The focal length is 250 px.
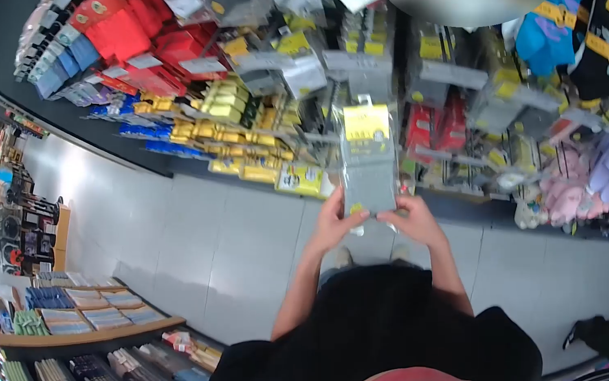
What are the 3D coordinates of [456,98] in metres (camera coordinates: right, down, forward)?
(0.474, -0.284, 0.636)

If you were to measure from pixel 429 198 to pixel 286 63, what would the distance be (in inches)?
56.77

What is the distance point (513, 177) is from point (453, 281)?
58.6 centimetres

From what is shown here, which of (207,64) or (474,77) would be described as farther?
(207,64)

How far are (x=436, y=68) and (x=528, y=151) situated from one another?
56.2 cm

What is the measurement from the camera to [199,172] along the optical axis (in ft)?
6.108

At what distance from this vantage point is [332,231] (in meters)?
0.434

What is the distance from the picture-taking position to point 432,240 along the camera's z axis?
40.3cm

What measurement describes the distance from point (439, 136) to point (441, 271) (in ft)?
1.607

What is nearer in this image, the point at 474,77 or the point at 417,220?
the point at 474,77

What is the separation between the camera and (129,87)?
742mm

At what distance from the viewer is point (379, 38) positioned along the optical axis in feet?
1.358

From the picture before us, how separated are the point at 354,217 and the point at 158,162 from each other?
2.115 m

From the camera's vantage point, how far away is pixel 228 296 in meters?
1.557

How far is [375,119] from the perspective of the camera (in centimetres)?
37.6

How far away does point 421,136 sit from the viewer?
0.759m

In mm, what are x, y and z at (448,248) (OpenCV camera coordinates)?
(262, 110, 397)

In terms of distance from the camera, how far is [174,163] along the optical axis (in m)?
1.927

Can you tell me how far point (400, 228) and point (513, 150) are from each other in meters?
0.564

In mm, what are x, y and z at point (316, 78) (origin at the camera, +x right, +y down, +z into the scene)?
(27, -276, 574)
